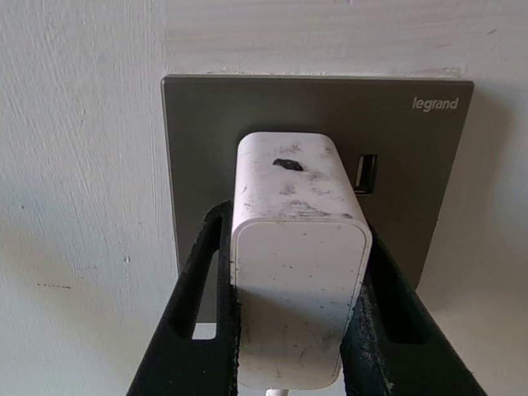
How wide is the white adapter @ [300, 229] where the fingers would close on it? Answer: I'd estimate 3 centimeters.
